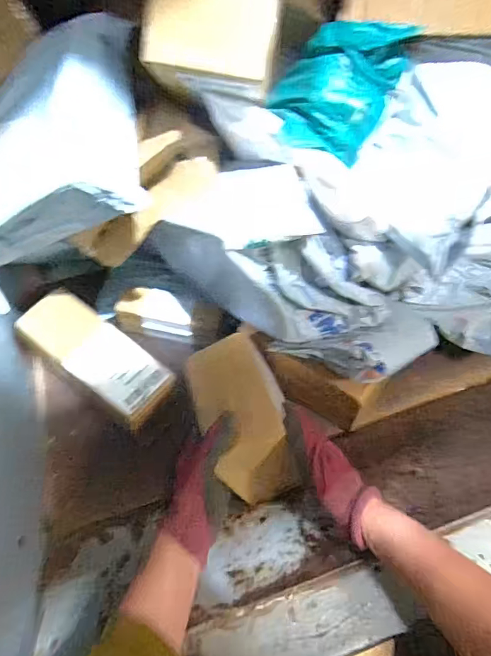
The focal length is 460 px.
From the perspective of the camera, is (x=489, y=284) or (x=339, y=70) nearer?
(x=339, y=70)

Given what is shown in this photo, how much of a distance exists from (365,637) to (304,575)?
2.93 inches

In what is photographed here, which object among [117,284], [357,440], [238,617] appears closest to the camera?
[238,617]

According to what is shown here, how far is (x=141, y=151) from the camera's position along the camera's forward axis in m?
0.51

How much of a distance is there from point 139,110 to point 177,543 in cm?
47.4

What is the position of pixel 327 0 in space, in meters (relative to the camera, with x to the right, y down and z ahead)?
(0.087, -0.347, 0.485)

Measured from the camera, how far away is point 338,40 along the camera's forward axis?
0.45 metres

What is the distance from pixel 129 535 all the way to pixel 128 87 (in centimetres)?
52.2

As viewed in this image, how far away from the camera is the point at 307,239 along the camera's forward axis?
46.2 centimetres

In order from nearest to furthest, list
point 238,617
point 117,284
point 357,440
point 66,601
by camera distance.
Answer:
1. point 238,617
2. point 66,601
3. point 357,440
4. point 117,284

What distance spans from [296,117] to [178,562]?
44.8 cm

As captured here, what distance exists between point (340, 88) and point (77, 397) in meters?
0.52

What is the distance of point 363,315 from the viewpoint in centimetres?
54.7

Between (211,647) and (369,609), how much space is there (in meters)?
0.15

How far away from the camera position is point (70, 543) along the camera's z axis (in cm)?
55.6

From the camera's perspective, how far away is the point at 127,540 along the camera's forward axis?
1.799ft

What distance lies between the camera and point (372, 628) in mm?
433

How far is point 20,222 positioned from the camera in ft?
1.58

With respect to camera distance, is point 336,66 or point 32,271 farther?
point 32,271

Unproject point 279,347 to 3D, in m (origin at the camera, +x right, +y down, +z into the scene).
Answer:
(0.043, 0.024, 0.575)

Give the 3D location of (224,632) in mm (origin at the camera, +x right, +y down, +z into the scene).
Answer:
(-20, 289, 435)

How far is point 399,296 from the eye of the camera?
65.3cm

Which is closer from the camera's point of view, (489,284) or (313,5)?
(313,5)
